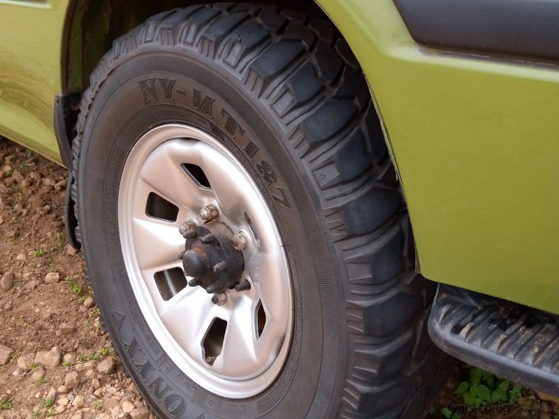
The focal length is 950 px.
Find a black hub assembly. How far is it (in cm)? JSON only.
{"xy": [212, 258], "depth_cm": 138.8}
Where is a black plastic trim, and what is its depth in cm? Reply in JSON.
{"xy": [66, 123], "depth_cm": 158.1}
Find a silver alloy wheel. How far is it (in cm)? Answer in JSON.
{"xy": [162, 262], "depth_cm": 152.6}
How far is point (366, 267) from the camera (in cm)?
118.7
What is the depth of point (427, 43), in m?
1.056
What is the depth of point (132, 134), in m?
1.453
